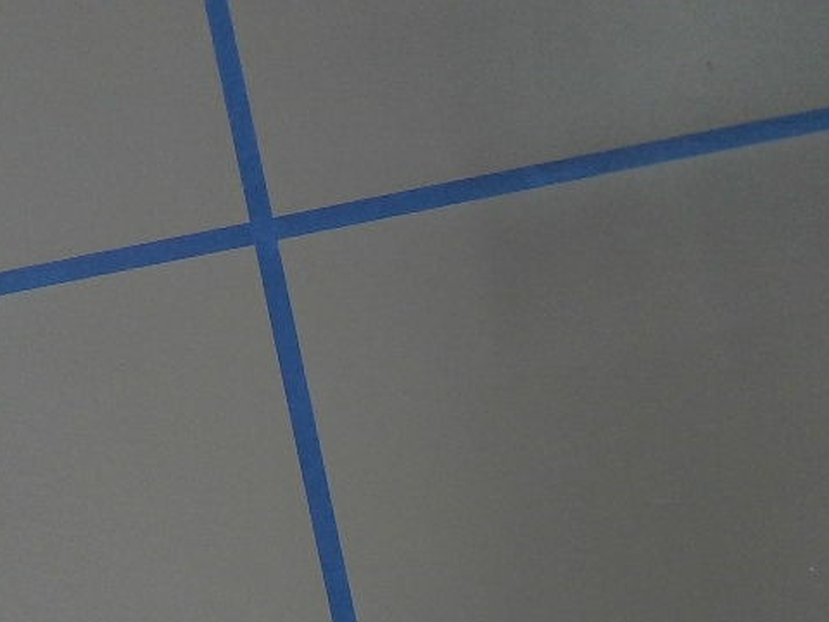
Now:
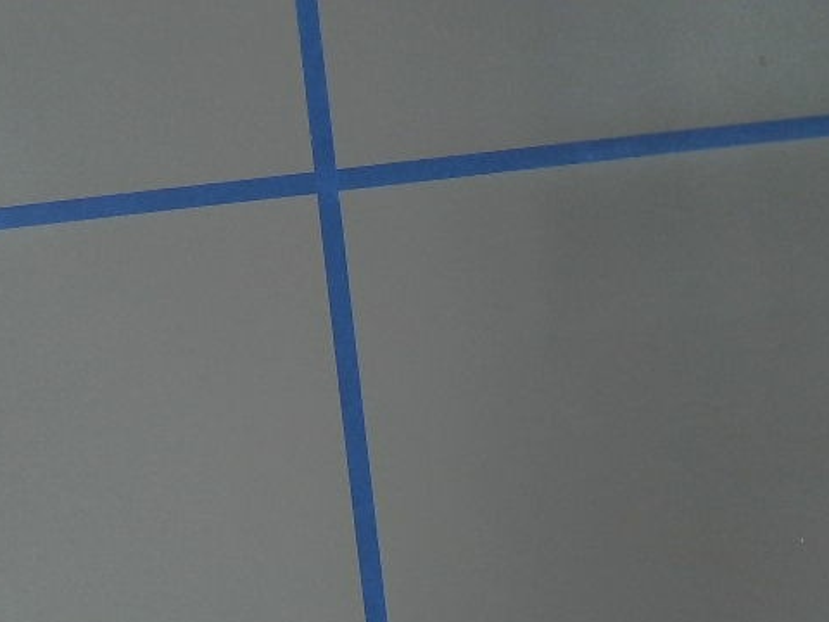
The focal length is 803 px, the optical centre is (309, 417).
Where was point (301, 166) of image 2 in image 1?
[235, 218]
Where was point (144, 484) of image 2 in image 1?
[94, 571]
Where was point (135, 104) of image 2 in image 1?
[55, 168]
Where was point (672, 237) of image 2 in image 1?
[635, 257]
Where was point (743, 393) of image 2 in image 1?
[729, 415]
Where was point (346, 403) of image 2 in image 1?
[305, 464]
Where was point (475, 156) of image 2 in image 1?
[418, 191]
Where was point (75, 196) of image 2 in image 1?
out of view
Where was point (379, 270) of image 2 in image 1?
[327, 319]
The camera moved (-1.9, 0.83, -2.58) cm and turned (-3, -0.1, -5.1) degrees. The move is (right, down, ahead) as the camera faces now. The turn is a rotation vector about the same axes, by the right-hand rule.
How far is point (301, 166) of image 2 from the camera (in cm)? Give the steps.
In image 1: (235, 218)
Lens distortion: small
Without the rotation = (235, 218) rotated by (3, 0.1, 5.1) degrees = (255, 167)
Parallax in x = 255 - 301 = -46 px
Pixels from centre = 255 - 309 = -54 px
Depth = (focal length * move right - pixels from centre * move ahead) / parallax = (803 * (-1.9) - (-54) * (-2.58)) / (-46) = (-1525.7 - 139.32) / (-46) = -1665.02 / (-46) = 36.2 cm
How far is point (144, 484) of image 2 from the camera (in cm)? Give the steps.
In image 1: (94, 571)
Lens distortion: small
Without the rotation = (94, 571) rotated by (3, 0.1, 5.1) degrees = (86, 508)
Parallax in x = 86 - 144 = -58 px
Pixels from centre = 86 - 309 = -223 px
Depth = (focal length * move right - pixels from centre * move ahead) / parallax = (803 * (-1.9) - (-223) * (-2.58)) / (-58) = (-1525.7 - 575.34) / (-58) = -2101.04 / (-58) = 36.2 cm
